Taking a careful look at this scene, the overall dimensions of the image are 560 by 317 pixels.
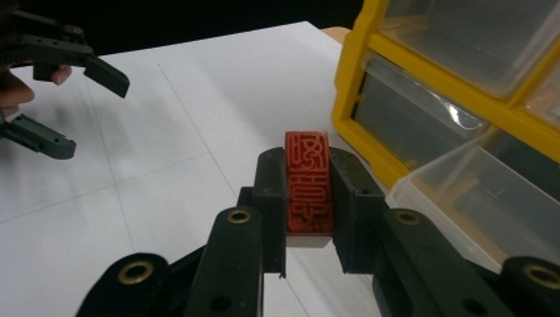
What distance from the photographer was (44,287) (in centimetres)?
20.0

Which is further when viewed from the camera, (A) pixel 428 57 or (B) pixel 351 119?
(B) pixel 351 119

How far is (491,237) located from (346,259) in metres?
0.173

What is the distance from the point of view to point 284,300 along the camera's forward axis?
206 mm

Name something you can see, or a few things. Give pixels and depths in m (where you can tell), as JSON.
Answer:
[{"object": "red carved stamp block", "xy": [308, 182], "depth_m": 0.093}, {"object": "clear drawer", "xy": [488, 198]}]

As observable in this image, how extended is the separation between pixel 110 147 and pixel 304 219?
275 mm

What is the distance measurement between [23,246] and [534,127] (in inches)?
14.13

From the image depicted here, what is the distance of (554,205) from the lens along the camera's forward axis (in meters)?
0.156

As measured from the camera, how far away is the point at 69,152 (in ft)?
0.708

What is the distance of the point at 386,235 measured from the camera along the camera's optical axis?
0.068m

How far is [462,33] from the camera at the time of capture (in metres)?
0.192

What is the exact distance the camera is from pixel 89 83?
1.187 ft

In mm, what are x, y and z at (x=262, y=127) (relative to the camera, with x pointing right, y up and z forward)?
(-20, 35, 333)

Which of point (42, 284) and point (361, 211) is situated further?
point (42, 284)

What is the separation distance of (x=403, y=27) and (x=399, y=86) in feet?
0.150

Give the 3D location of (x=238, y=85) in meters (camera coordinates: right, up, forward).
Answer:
(-0.055, 0.098, 0.388)

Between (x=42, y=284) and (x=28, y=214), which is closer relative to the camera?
(x=42, y=284)

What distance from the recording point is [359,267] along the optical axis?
0.077 metres
